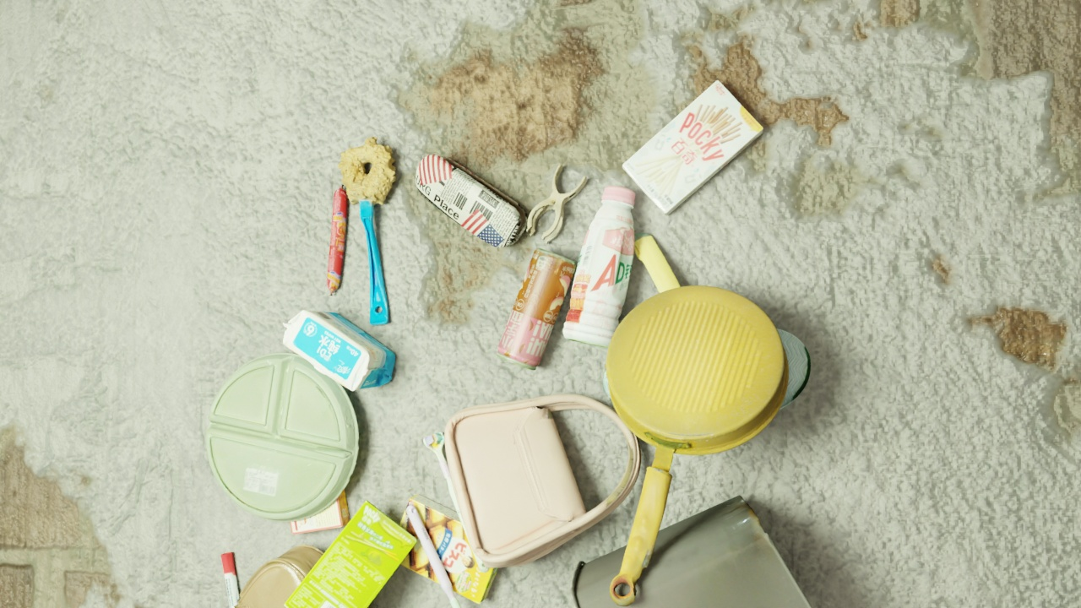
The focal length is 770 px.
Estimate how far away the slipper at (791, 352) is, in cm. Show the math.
Opposite edges: (609, 397), (806, 348)
Physical span parallel to the image plane ≈ 24.1 cm
Span in the image = sqrt((806 - 609)^2 + (397 - 348)^2) = 203 px
Depth = focal length * physical span / span in the image = 770 * 24.1 / 203 = 91.4 cm
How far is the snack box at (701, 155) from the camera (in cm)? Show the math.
Opposite edges: (642, 192), (741, 103)
Physical span parallel to the image plane ≈ 16.4 cm
Span in the image = sqrt((741 - 642)^2 + (192 - 103)^2) = 133 px
Depth = focal length * physical span / span in the image = 770 * 16.4 / 133 = 94.9 cm
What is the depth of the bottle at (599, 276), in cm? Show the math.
Opposite edges: (622, 186), (586, 343)
Physical span parallel to the image plane ≈ 20.0 cm
Span in the image = sqrt((622 - 586)^2 + (343 - 186)^2) = 161 px
Depth = focal length * physical span / span in the image = 770 * 20.0 / 161 = 95.7 cm
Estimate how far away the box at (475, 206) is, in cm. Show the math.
Opposite edges: (418, 167), (519, 236)
Physical span parallel to the image plane ≈ 15.8 cm
Span in the image = sqrt((519 - 418)^2 + (236 - 167)^2) = 122 px
Depth = focal length * physical span / span in the image = 770 * 15.8 / 122 = 99.7 cm
